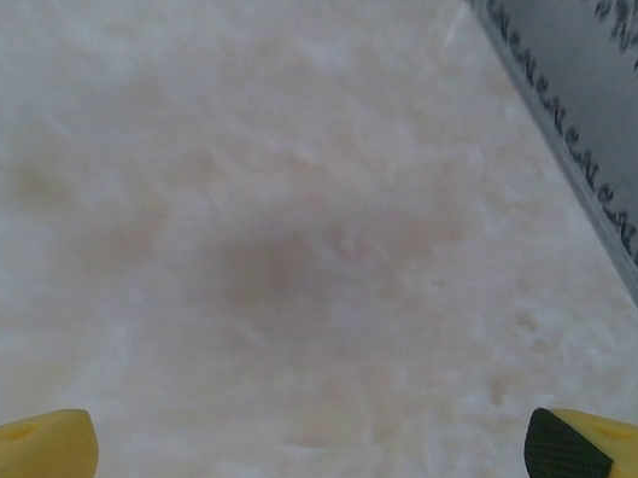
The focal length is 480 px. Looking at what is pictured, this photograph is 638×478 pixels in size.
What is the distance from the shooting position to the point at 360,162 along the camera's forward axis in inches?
12.25

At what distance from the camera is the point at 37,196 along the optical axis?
257mm

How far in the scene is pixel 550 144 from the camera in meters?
0.352

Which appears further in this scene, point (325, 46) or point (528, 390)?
point (325, 46)

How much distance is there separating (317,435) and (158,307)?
0.102 metres

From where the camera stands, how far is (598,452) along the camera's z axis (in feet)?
0.236

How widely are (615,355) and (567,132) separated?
0.206 metres

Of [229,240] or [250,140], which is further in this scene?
[250,140]

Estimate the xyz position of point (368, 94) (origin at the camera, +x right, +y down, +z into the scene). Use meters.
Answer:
(0.035, -0.103, 0.343)

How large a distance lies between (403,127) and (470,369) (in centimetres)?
17.0

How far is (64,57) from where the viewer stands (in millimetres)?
309

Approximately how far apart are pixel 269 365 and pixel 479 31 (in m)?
0.331

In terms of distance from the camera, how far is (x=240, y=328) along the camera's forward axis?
0.243 m

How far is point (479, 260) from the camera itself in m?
0.291

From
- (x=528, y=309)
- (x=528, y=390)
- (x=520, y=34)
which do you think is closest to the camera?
(x=528, y=390)

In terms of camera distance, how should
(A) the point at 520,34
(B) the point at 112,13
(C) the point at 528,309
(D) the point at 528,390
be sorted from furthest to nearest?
(A) the point at 520,34, (B) the point at 112,13, (C) the point at 528,309, (D) the point at 528,390

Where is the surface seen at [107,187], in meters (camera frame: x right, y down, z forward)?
(-0.120, -0.029, 0.268)

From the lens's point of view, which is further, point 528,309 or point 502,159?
point 502,159

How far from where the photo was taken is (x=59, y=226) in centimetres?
25.1

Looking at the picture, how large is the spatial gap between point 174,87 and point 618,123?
1.060 feet

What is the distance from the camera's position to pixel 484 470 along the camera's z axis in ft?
0.755

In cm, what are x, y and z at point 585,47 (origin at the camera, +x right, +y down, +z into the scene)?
(21.1, -15.1, 38.1)

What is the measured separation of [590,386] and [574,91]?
24.9cm
